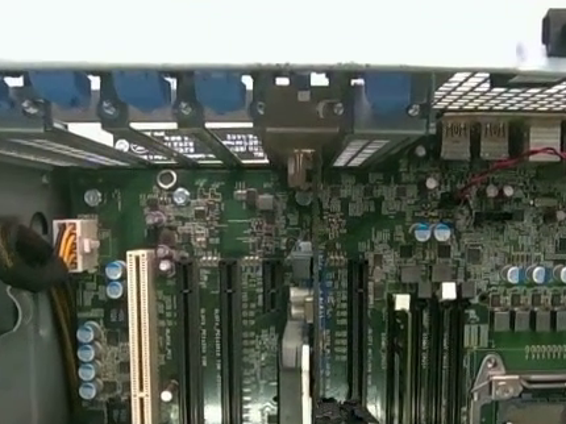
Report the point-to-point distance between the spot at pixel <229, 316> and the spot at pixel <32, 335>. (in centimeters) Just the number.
8.6

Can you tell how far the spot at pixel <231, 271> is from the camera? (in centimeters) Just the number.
24.8

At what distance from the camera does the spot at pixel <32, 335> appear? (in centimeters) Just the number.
22.8

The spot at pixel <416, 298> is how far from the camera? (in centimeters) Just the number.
23.4

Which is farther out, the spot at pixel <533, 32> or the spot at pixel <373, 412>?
spot at pixel <373, 412>

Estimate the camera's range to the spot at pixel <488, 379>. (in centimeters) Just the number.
24.6

